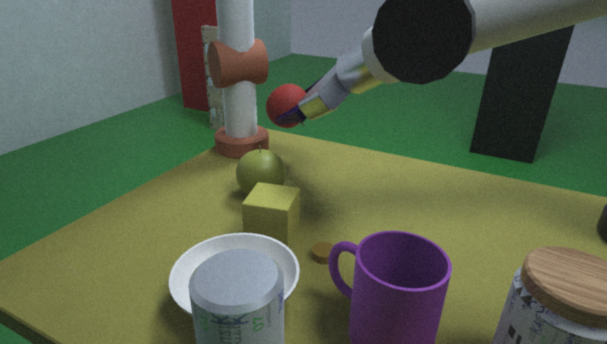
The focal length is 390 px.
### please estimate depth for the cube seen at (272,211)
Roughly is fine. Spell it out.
Forty-eight centimetres

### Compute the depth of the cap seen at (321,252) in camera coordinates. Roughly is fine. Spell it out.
Forty-seven centimetres

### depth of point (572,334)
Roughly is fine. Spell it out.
Twenty-six centimetres

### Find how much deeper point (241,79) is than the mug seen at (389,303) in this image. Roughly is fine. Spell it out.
Thirty-seven centimetres

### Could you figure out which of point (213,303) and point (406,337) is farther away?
Point (406,337)

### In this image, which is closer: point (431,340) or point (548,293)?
Point (548,293)

